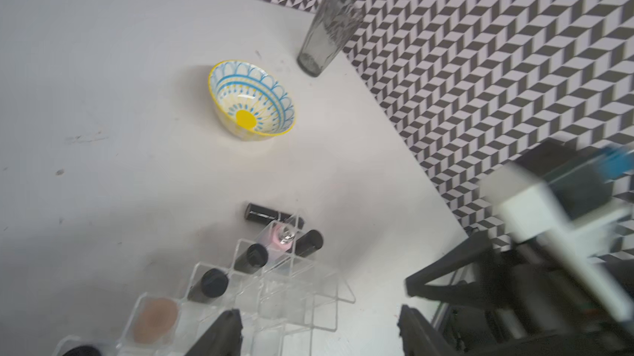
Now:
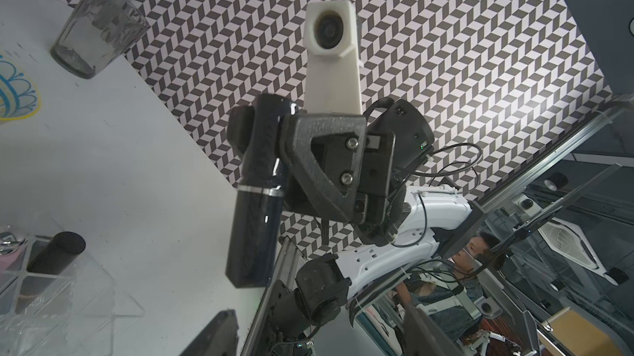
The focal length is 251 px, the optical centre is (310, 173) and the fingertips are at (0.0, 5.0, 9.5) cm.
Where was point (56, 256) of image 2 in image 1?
[307, 246]
